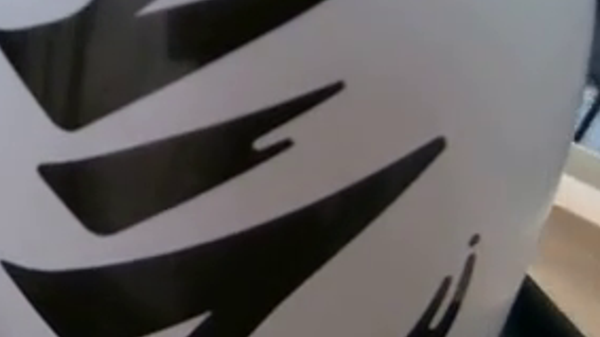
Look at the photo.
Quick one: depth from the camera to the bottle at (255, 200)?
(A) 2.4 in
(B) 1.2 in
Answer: A
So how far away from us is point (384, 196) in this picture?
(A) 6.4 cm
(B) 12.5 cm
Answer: A
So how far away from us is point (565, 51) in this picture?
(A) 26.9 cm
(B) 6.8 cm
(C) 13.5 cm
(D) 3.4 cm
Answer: B
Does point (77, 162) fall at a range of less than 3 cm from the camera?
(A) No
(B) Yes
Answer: A
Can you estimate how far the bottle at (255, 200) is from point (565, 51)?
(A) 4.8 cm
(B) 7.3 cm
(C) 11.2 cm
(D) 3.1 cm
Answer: D
